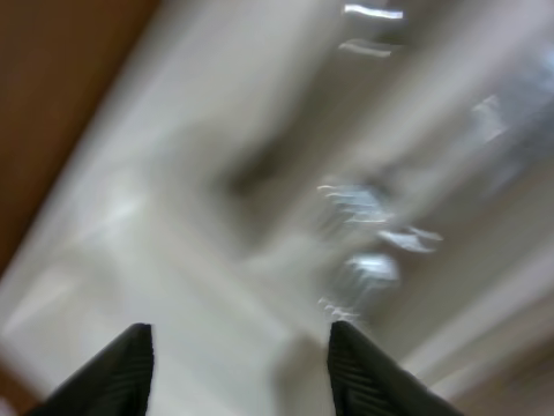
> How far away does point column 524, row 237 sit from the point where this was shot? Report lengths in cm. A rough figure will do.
approx. 22 centimeters
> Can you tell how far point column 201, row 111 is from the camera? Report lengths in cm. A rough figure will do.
approx. 25 centimeters
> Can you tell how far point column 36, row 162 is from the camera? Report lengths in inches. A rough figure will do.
approx. 11 inches
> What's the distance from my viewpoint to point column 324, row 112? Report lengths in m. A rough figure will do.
approx. 0.24 meters
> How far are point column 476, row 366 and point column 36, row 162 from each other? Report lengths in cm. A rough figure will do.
approx. 35 centimeters
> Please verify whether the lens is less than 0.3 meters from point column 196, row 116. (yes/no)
yes
